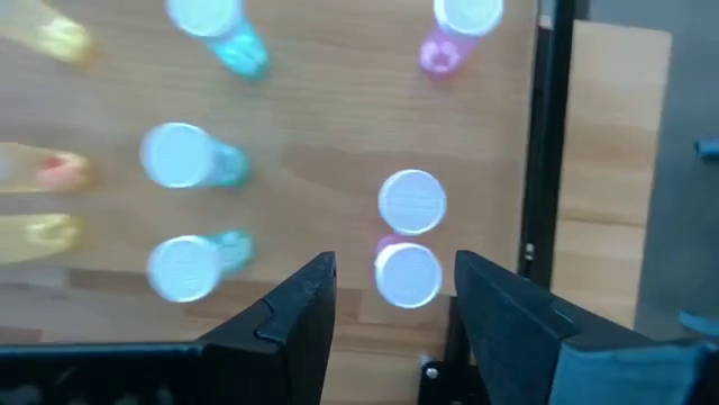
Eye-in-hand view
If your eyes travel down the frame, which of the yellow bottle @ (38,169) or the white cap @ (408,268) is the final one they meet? the white cap
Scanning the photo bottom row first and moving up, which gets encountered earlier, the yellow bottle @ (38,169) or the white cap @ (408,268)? the white cap
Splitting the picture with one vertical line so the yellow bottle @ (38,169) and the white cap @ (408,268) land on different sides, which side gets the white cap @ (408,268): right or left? right
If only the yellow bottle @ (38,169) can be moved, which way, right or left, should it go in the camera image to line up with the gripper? right
